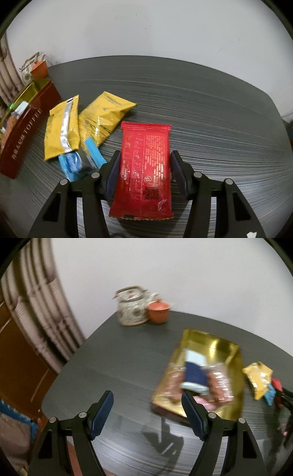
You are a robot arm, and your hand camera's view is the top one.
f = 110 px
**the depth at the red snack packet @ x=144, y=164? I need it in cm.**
10.8 centimetres

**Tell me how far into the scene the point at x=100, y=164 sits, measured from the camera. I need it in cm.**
11.6 centimetres

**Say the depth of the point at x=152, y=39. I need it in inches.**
10.6 inches

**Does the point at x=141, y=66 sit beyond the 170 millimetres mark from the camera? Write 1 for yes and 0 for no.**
1

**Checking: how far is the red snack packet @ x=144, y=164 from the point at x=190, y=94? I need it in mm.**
164 millimetres

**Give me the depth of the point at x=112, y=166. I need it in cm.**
8.8 centimetres

